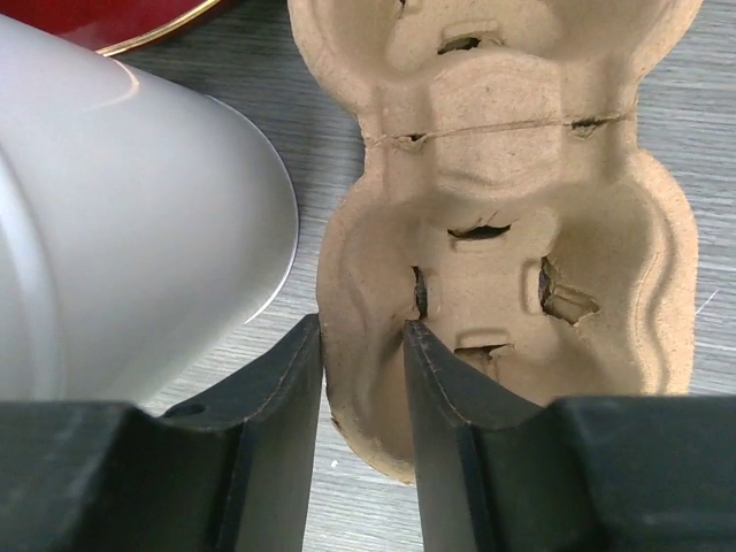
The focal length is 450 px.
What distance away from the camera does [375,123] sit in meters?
0.123

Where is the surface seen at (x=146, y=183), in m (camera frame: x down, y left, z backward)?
(-0.019, 0.046, -0.092)

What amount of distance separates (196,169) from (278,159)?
75 mm

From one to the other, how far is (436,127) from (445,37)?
4.9 centimetres

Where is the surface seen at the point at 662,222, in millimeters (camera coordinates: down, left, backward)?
(-14, -79, -120)

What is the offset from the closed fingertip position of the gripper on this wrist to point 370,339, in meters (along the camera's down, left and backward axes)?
(0.001, -0.003, 0.013)

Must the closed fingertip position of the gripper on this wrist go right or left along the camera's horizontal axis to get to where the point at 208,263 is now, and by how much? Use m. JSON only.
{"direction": "left", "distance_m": 0.038}

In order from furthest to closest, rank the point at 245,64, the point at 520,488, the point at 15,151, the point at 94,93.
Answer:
the point at 245,64
the point at 94,93
the point at 15,151
the point at 520,488

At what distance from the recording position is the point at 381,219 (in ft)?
0.442

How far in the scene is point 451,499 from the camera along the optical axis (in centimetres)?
6.6

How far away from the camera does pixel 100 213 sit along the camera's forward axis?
3.11 inches

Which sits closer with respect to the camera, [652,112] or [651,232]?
[651,232]

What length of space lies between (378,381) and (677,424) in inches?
4.54

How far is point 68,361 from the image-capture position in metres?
0.073

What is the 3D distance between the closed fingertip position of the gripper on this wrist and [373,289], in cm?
1.6

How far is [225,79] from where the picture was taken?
0.597ft

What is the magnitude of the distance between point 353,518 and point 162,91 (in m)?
0.201

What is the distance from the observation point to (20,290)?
2.46 inches

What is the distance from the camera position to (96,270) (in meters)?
0.077

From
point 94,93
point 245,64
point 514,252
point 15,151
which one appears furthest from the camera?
point 245,64

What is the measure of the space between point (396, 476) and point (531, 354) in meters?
0.064

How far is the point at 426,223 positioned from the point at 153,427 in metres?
0.123

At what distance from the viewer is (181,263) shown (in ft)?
0.334

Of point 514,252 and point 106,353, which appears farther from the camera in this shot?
point 514,252

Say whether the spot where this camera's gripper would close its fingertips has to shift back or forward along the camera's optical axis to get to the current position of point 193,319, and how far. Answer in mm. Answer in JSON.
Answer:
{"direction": "back", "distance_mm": 34}

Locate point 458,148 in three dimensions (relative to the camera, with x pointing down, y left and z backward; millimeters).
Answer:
(-34, -24, -120)

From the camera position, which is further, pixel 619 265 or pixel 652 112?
pixel 652 112
